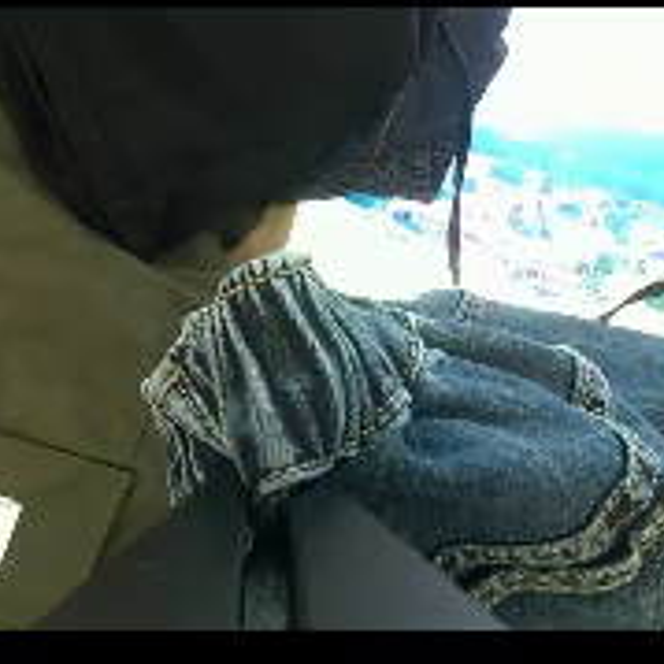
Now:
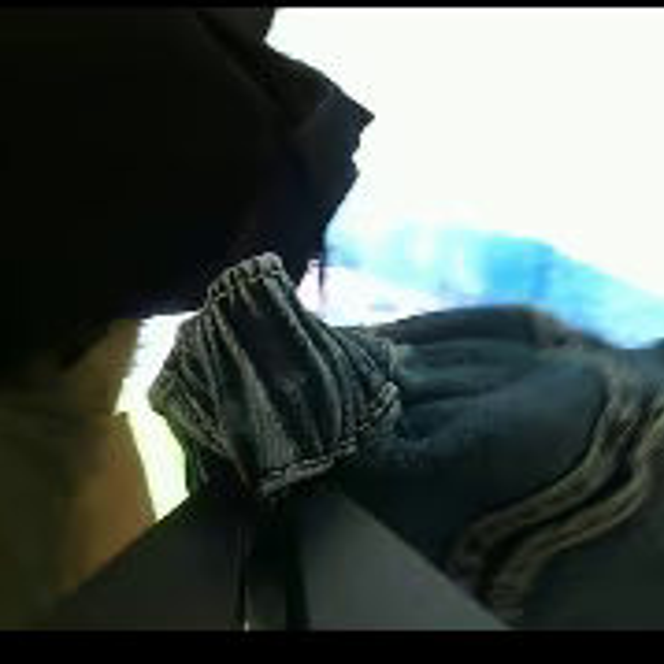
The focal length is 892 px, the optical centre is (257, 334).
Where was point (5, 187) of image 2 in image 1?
[164, 75]
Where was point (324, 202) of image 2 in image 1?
[470, 81]
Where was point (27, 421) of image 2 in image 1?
[191, 295]
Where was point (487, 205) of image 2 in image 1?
[643, 77]
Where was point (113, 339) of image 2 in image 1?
[266, 224]
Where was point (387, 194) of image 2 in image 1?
[536, 72]
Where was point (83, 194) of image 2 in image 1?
[235, 80]
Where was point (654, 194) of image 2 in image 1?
out of view
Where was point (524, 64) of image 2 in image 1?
out of view
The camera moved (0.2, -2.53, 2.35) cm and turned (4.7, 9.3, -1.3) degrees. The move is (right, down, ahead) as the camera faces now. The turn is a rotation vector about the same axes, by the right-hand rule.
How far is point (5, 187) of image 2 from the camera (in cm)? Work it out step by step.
Same point in image 1: (164, 75)
Lens distortion: small
Without the rotation = (164, 75) rotated by (-4.7, -9.3, 1.3) degrees = (22, 143)
Parallax in y = 143 - 187 = -44 px
Pixels from centre = 143 - 334 = -191 px
Depth = (focal length · move down - pixels from centre · move ahead) / parallax = (892 · (-2.53) - (-191) · 2.35) / (-44) = (-2256.76 - (-448.85)) / (-44) = -1807.91 / (-44) = 41.1 cm
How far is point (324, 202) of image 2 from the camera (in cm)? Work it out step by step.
Same point in image 1: (470, 81)
Lens distortion: small
Without the rotation = (470, 81) rotated by (-4.7, -9.3, 1.3) degrees = (323, 167)
Parallax in y = 167 - 202 = -35 px
Pixels from centre = 167 - 334 = -167 px
Depth = (focal length · move down - pixels from centre · move ahead) / parallax = (892 · (-2.53) - (-167) · 2.35) / (-35) = (-2256.76 - (-392.45)) / (-35) = -1864.31 / (-35) = 53.3 cm
